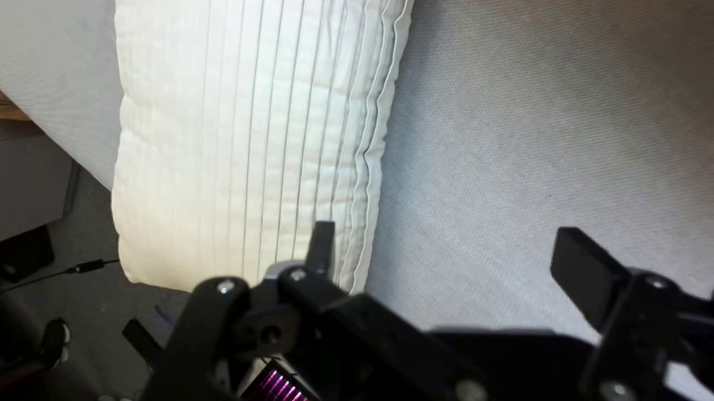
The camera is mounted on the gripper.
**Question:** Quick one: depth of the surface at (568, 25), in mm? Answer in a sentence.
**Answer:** In camera coordinates, the surface at (568, 25) has a depth of 307 millimeters.

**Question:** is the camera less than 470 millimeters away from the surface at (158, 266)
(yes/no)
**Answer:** yes

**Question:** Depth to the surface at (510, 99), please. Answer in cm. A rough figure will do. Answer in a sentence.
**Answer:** The camera is separated from the surface at (510, 99) by 34 centimeters.

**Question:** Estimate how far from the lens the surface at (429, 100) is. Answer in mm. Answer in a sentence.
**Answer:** The surface at (429, 100) sits 363 millimeters from the camera.

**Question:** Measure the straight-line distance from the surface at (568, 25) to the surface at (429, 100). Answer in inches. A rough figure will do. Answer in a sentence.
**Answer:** The surface at (429, 100) lies at a distance from the surface at (568, 25) of about 5 inches.

